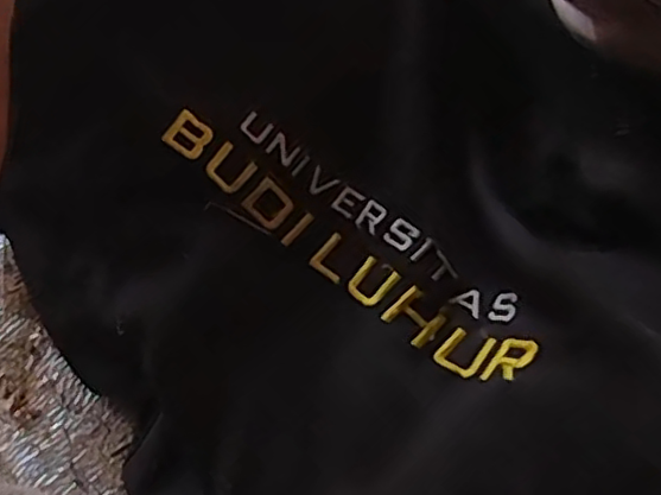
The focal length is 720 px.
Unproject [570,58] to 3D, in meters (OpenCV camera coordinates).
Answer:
(0.116, -0.095, 0.405)

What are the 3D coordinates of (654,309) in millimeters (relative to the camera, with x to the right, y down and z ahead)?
(126, 26, 327)

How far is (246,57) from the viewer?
1.197 feet

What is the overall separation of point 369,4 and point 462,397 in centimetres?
20.1

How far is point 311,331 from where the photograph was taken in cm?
34.8

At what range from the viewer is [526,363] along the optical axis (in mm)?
302

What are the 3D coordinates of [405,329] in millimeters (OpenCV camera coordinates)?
(30, 37, 336)

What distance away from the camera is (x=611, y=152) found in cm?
36.8

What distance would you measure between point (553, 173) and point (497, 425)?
140mm

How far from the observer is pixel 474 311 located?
13.67 inches

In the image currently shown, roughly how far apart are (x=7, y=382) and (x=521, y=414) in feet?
0.95

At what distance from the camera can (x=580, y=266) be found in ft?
1.14

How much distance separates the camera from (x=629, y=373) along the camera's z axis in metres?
0.28

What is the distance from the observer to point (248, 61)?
366 mm

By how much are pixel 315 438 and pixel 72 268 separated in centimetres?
16.0

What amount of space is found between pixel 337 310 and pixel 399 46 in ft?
0.46

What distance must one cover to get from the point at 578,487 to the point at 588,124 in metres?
0.18

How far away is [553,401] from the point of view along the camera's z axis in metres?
0.29
